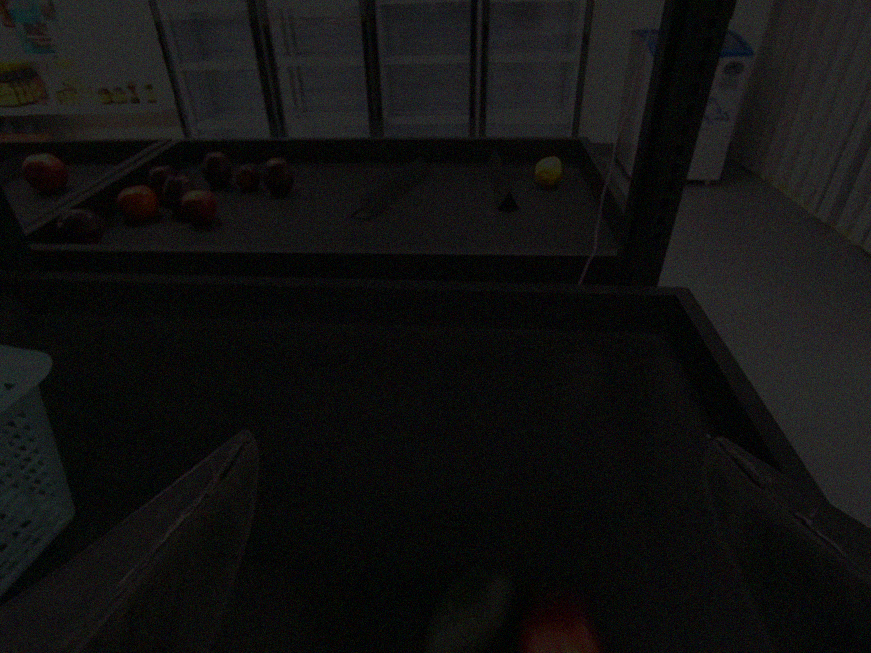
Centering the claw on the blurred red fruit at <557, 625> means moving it 3.4 in right and 13.3 in down.
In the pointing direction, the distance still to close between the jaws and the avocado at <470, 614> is 7.4 in.
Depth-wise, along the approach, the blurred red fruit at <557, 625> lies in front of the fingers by 6.8 in.
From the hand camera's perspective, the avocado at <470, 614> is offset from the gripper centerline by 13.6 in down.
